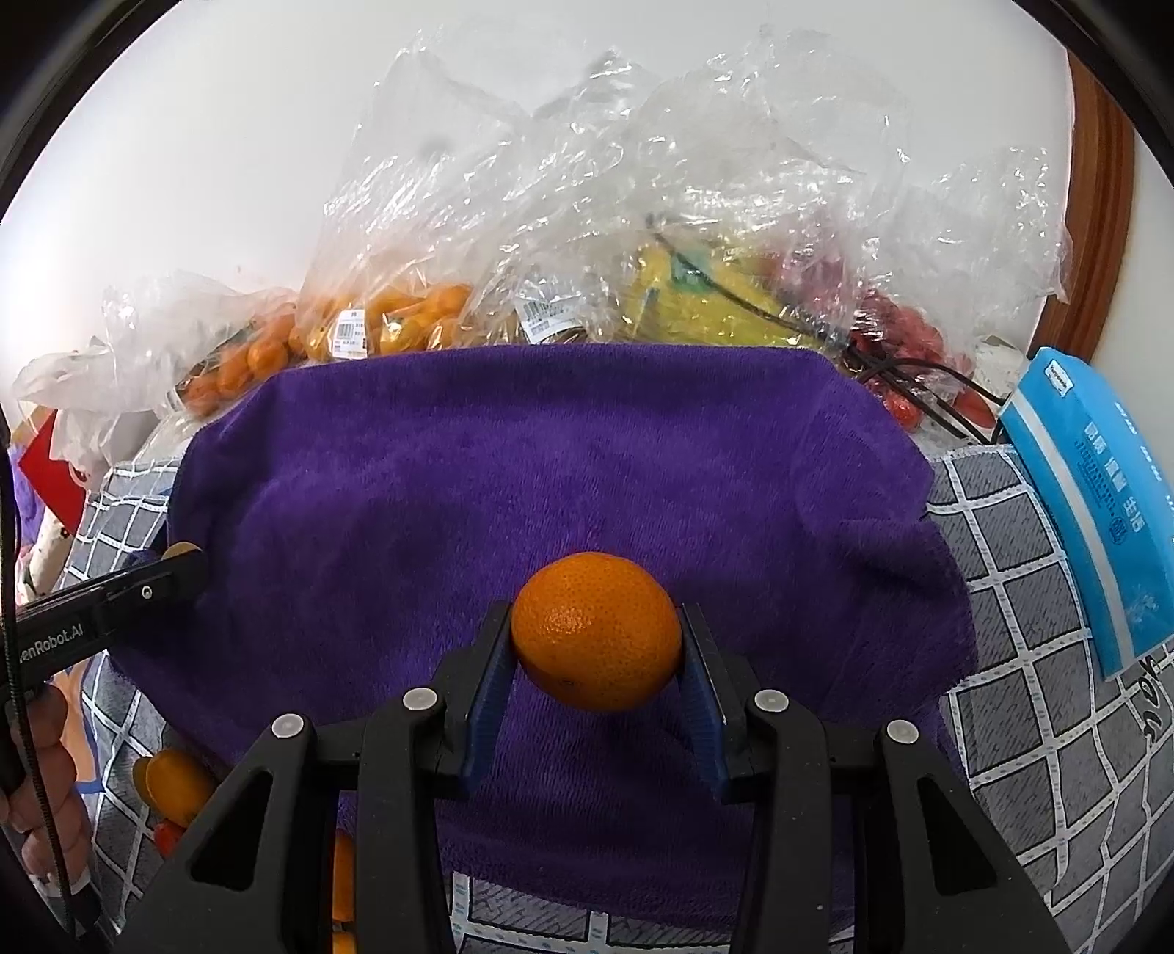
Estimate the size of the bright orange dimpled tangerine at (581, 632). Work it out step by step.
True size ≈ 3.9 cm
Opposite edges: (512, 632), (680, 632)
Size in pixels = 680 - 512 = 168 px
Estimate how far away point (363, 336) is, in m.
0.273
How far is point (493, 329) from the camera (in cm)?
24.3
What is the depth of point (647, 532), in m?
0.170
